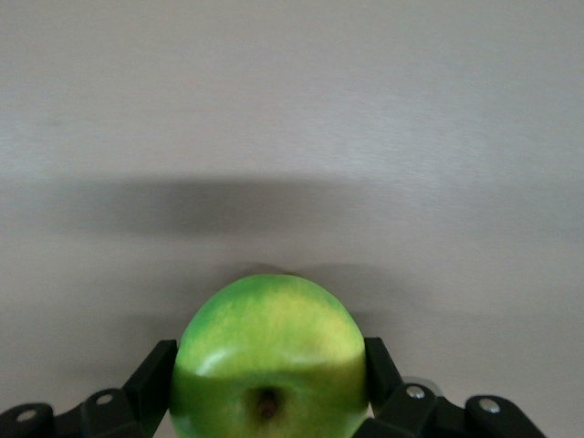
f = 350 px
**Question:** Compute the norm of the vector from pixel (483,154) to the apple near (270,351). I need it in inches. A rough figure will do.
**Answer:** 5

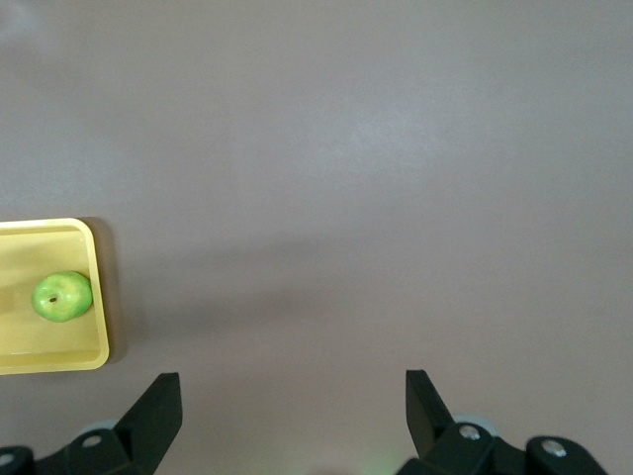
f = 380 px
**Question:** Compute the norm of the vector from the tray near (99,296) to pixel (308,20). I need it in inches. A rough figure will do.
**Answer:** 22

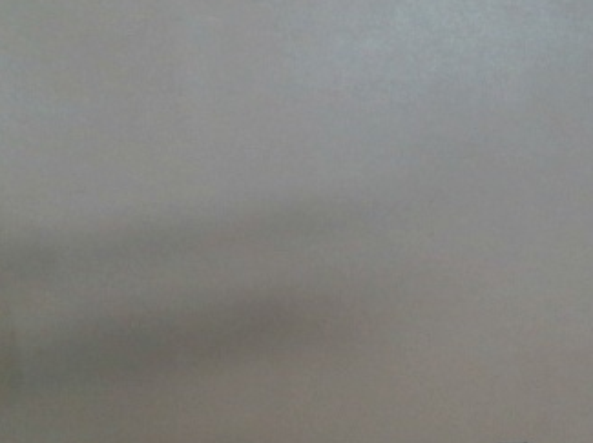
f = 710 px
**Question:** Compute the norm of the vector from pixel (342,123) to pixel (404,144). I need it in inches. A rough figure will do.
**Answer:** 2

